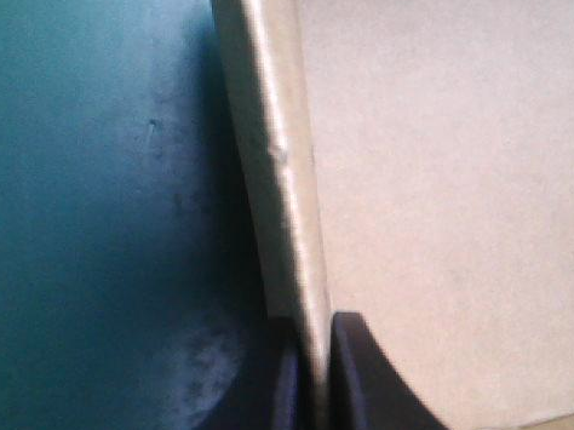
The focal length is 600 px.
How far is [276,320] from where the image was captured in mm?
114

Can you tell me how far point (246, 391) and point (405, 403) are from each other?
0.90 inches

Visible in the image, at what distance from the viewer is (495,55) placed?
22.2cm

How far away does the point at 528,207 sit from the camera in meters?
0.23

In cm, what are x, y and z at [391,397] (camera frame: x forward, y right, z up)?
(8.5, 1.5, -2.6)

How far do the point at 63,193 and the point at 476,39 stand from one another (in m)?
0.16

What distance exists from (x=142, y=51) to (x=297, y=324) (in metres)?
0.13

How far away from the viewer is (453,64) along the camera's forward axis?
22.0 cm

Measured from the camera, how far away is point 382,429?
0.08m

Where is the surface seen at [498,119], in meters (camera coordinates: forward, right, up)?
(0.227, 0.081, 0.037)

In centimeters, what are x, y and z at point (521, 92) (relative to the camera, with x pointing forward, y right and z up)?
(22.7, 9.0, 4.7)

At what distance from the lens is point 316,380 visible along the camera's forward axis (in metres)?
0.10

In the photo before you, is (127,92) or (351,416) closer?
(351,416)

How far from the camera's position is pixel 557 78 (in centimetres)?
22.8

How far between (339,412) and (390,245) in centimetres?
13.4

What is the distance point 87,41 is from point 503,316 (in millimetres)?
183

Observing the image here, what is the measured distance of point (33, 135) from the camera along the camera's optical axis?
7.66 inches

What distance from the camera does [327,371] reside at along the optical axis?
0.347ft

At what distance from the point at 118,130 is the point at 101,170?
14mm

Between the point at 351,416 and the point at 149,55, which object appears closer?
the point at 351,416

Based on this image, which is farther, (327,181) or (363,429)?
(327,181)
